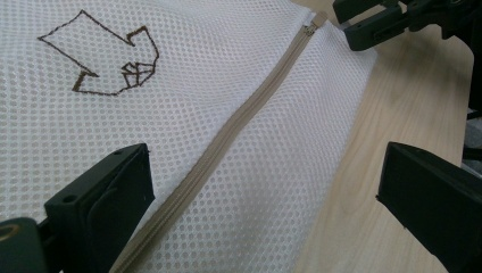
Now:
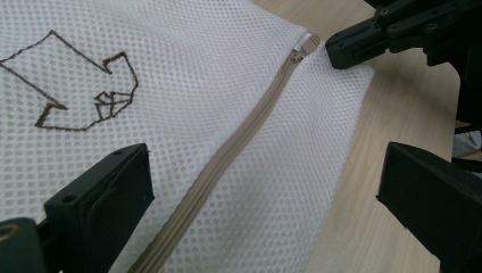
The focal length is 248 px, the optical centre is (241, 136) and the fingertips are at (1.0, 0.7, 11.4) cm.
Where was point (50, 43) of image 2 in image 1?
[81, 21]
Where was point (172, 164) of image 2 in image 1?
[193, 125]
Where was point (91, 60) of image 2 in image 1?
[116, 35]
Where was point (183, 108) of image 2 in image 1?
[201, 77]
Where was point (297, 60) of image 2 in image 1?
[310, 32]
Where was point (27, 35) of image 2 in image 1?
[61, 15]
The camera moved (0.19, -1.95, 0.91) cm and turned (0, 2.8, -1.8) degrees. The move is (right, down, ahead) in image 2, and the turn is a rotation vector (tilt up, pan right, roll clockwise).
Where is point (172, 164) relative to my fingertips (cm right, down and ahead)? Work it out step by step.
Same point in image 1: (193, 125)
Lens distortion: small
Corrected for the turn = (193, 125) rotated by (0, -2.8, 1.8) degrees = (181, 123)
Disparity in y = 123 - 164 = -41 px
Pixels from centre = 123 - 136 = -13 px
Depth = (focal length × move down - pixels from centre × move ahead) / disparity = (248 × (-1.95) - (-13) × 0.91) / (-41) = (-483.6 - (-11.83)) / (-41) = -471.77 / (-41) = 11.5 cm
Right of the camera = (x - centre x) × depth / focal length = (172 - 241) × 11.5 / 248 = -3.2 cm
Down from the camera = (y - centre y) × depth / focal length = (164 - 136) × 11.5 / 248 = 1.3 cm
Offset = (right, down, depth) - fingertips = (-3.2, 1.3, 11.5) - (1.0, 0.7, 11.4) = (-4.2, 0.6, 0.1) cm
Between the fingers? maybe
